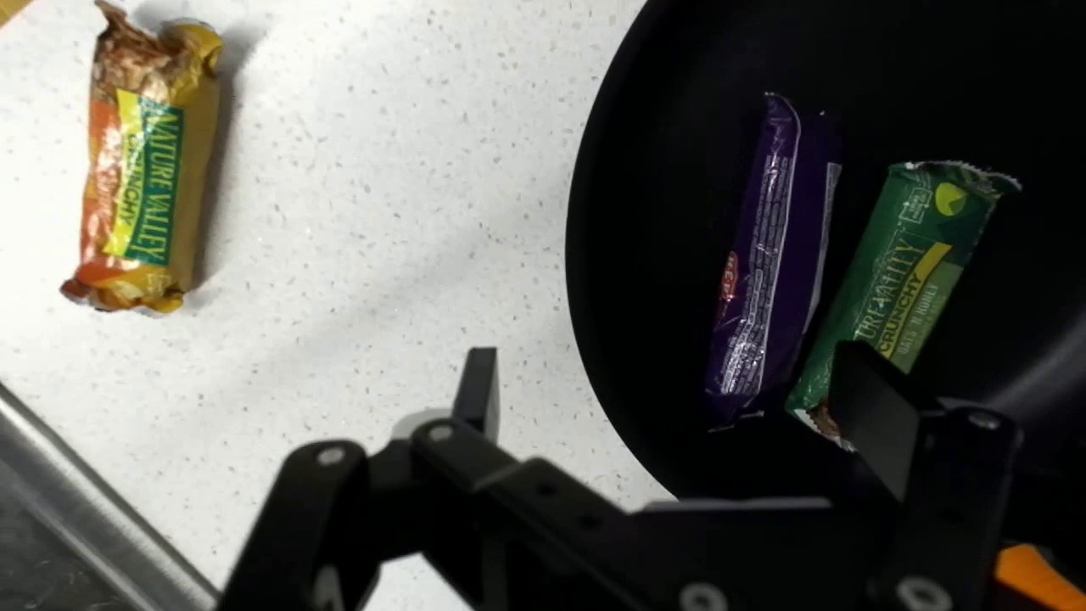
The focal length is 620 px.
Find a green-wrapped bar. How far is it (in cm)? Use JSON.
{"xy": [903, 265], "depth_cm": 25.6}
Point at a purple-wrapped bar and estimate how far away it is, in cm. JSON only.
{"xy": [767, 265], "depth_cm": 25.2}
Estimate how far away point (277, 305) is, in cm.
28.8
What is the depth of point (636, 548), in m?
0.077
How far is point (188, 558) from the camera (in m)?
0.333
